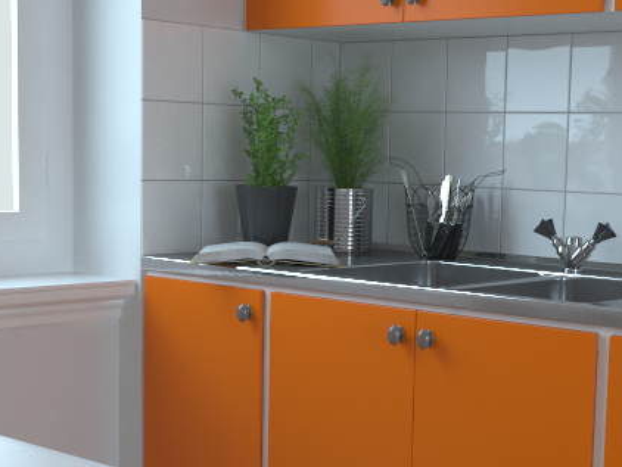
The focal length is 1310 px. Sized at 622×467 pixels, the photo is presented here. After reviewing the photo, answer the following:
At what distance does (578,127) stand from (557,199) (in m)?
0.18

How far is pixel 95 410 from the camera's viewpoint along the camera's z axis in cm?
317

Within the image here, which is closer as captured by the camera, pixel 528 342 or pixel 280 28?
pixel 528 342

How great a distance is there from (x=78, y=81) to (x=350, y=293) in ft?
3.34

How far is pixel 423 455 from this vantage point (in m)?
2.55

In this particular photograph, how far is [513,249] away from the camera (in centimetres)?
319

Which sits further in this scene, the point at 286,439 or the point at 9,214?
the point at 9,214

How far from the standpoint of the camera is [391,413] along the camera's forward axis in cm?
260

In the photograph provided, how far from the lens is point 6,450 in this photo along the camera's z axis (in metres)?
1.53

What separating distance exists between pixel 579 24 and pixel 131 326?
1.27 meters

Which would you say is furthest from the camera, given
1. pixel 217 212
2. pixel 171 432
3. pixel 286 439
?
pixel 217 212

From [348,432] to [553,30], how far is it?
3.47 ft

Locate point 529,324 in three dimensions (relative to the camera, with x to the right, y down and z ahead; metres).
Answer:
(0.40, 0.17, 2.37)

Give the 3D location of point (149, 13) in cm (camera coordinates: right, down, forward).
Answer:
(-37, -51, 312)

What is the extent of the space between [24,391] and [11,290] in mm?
262

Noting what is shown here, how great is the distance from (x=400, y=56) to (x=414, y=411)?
3.93ft

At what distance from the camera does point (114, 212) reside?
3.21 meters

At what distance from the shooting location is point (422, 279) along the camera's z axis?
3.14 metres

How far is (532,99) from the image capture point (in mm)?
3145

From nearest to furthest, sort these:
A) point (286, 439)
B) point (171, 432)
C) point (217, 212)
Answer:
point (286, 439) → point (171, 432) → point (217, 212)

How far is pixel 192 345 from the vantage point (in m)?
3.02

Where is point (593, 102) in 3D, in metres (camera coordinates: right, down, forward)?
(0.66, -0.31, 3.03)

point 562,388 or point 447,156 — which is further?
point 447,156
